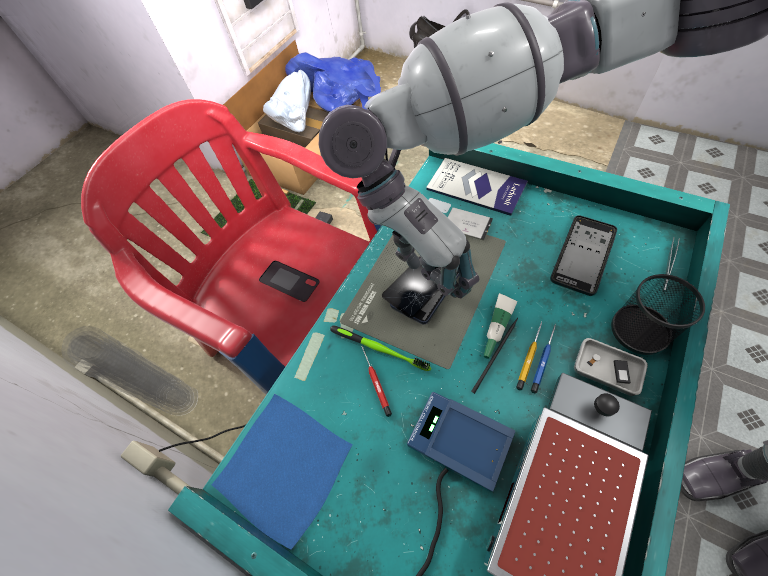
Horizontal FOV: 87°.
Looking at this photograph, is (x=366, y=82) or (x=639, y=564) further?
(x=366, y=82)

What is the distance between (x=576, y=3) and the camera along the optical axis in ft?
1.473

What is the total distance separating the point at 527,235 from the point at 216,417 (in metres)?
1.141

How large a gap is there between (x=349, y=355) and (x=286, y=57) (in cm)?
174.9

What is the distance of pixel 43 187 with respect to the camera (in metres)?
2.057

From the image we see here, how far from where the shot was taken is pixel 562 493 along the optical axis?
1.540 feet

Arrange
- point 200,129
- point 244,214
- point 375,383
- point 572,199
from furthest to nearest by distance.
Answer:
1. point 244,214
2. point 200,129
3. point 572,199
4. point 375,383

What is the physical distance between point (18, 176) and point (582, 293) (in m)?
2.718

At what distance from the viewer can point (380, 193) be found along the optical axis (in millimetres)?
503

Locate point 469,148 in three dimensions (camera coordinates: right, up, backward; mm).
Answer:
(104, 170, -495)

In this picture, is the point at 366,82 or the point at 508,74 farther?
the point at 366,82

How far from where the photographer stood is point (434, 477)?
0.550m

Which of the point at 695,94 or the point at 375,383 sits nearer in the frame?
the point at 375,383

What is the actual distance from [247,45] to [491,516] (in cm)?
191.4

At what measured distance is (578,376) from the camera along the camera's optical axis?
1.974 ft

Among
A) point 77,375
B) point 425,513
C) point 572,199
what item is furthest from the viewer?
point 77,375

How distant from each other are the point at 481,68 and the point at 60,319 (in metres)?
1.865

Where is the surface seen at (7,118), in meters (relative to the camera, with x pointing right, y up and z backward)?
(-1.844, 0.830, -1.984)

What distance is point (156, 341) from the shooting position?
151.8cm

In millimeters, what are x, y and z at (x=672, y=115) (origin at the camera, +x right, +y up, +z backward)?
(1267, 757, -1779)

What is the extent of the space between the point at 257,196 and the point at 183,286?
0.894 meters

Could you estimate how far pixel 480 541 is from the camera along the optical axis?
50.7 cm

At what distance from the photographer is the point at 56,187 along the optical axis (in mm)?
2047
